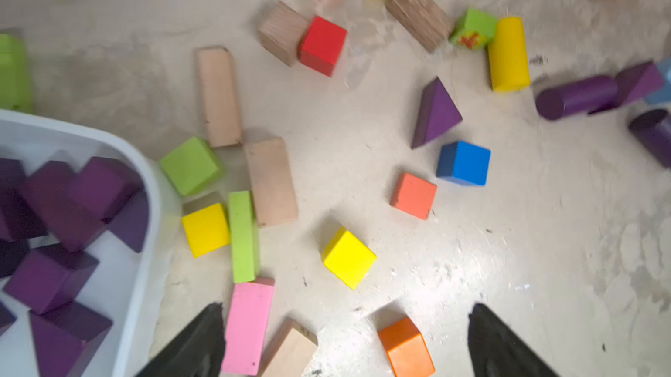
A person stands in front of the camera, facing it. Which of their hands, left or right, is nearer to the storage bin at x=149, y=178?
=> right
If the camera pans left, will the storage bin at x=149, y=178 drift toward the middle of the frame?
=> yes
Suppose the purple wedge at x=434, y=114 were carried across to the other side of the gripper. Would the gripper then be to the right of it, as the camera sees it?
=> yes
